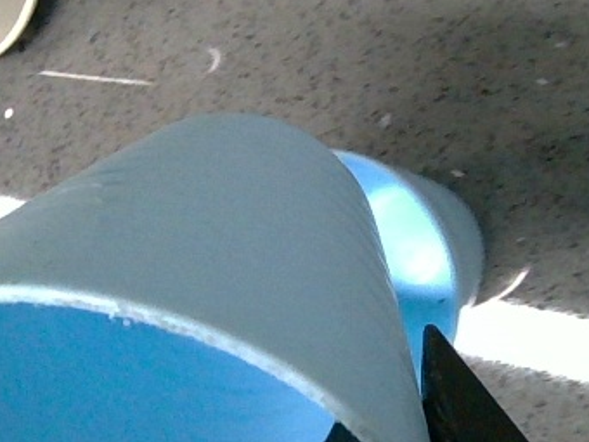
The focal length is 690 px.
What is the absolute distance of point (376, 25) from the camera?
259 millimetres

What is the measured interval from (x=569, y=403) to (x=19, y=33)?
0.975 ft

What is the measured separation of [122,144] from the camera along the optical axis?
0.32m

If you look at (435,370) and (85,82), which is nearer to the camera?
(435,370)

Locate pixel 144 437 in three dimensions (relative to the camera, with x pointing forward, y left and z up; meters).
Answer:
(0.132, 0.028, -0.040)

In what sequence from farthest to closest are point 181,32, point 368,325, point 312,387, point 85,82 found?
point 85,82 → point 181,32 → point 368,325 → point 312,387

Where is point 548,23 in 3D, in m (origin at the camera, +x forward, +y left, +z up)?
(0.230, -0.088, 0.068)

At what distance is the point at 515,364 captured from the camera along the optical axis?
0.808 feet

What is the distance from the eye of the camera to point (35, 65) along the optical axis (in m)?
0.34

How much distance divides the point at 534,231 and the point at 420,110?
0.06 metres

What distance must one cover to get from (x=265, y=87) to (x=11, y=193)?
15.4 cm

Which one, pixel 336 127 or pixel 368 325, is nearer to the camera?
pixel 368 325

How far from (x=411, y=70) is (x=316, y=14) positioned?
0.151ft

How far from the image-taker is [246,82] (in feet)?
0.94

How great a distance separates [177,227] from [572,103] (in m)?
0.19

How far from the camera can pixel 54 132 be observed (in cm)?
33.8

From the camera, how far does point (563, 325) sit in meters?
0.24

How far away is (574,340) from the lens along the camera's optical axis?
0.24m

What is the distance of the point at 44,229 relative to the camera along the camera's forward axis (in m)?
0.07

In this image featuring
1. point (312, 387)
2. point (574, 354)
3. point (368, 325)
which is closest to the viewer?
point (312, 387)

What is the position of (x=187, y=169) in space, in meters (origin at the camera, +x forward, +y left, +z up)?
(0.097, 0.015, 0.007)

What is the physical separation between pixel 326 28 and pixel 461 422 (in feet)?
0.71
